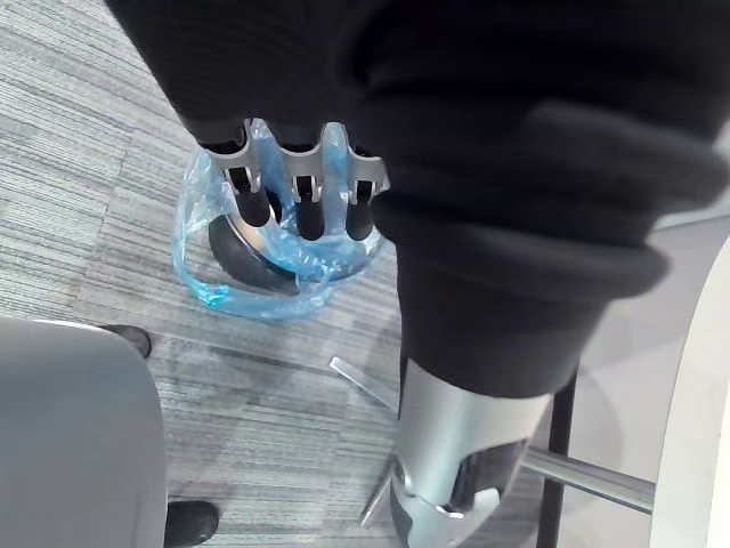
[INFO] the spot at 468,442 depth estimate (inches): 3.2
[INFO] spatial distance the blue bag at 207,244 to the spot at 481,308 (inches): 22.7
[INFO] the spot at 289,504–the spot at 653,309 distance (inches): 35.0
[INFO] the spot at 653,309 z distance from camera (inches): 31.9
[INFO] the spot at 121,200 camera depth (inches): 19.9
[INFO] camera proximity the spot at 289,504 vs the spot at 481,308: spot at 481,308
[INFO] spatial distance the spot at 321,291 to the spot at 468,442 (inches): 12.6
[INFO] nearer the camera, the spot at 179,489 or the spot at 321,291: spot at 321,291
